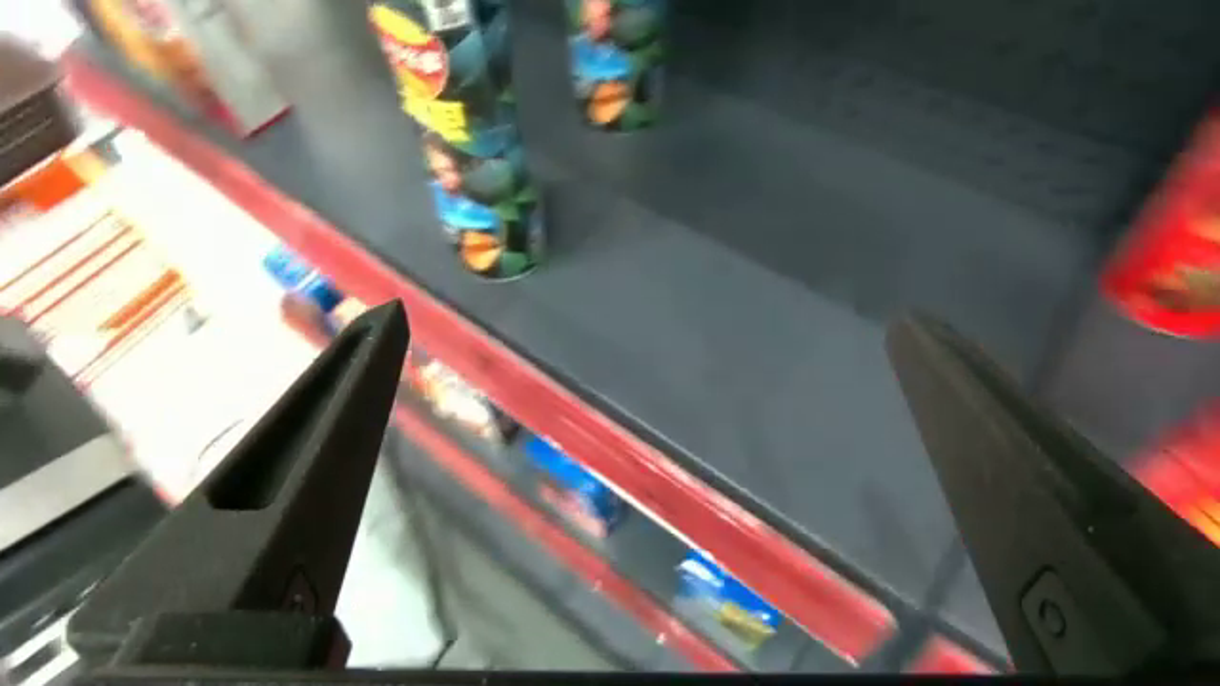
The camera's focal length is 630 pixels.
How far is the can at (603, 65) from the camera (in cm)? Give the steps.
Actual span ~ 6.7 cm
Edges: (570, 65), (660, 65)
Span in pixels = 660 - 570 = 90 px
Distance from the camera = focal length * actual span / span in pixels = 630 * 6.7 / 90 = 46.9 cm
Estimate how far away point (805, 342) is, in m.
0.37
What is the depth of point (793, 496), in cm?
32.0
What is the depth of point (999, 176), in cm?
42.4
